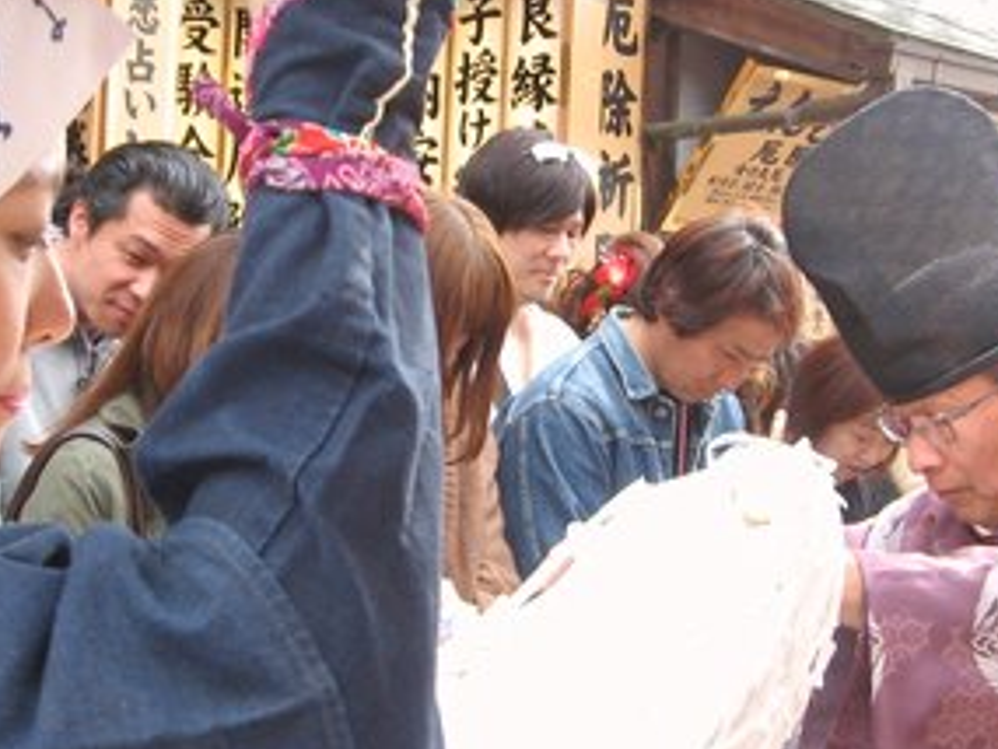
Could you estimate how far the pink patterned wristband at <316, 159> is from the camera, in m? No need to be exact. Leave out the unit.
1.2

